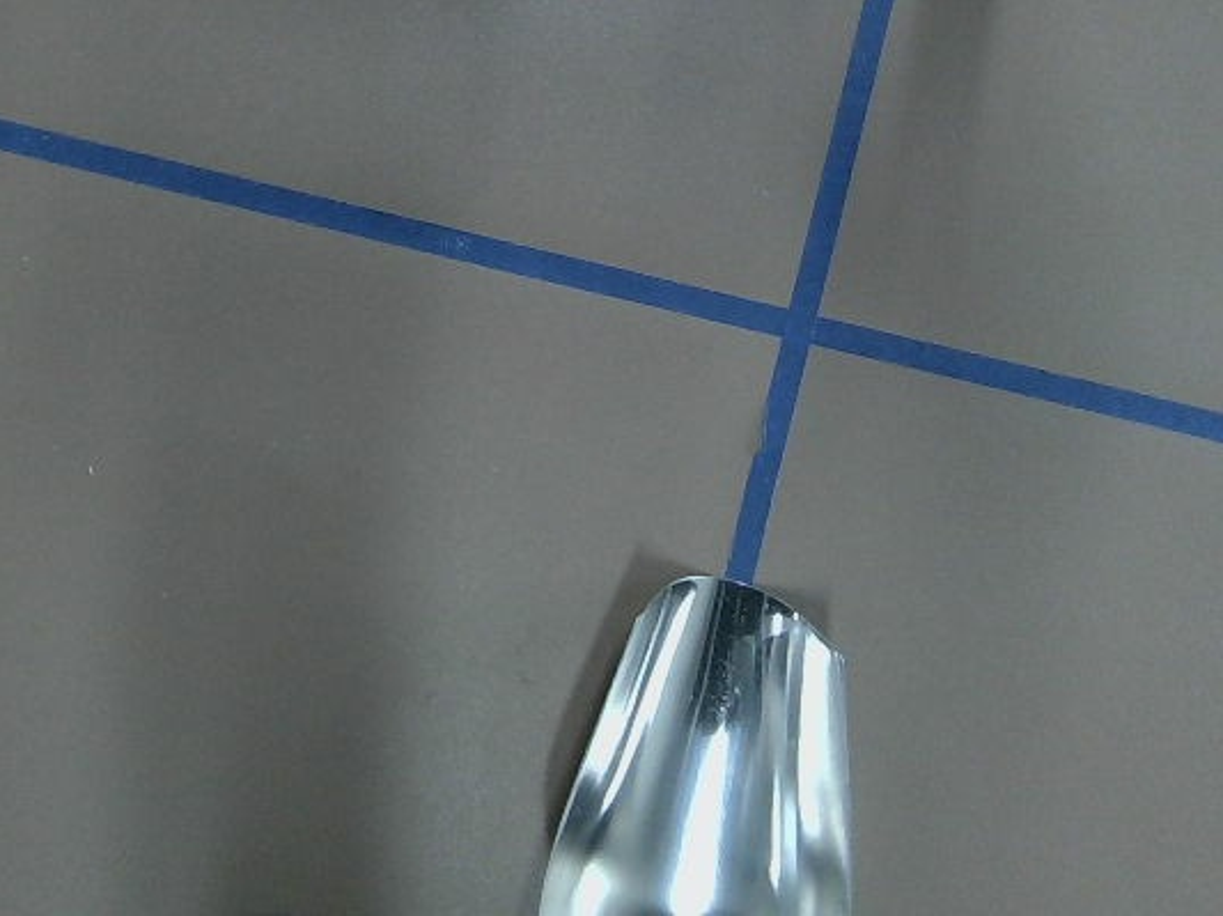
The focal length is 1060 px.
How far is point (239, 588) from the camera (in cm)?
35.4
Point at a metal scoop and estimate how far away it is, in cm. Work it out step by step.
Pixel: (710, 795)
Edges: (588, 746), (845, 746)
Size in pixels = 845 - 588 = 257 px
Real size ~ 8.4 cm
Distance from the camera = focal length * real size / size in pixels = 1060 * 8.4 / 257 = 34.6 cm
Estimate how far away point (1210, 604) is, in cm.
36.7
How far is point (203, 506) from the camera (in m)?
0.35
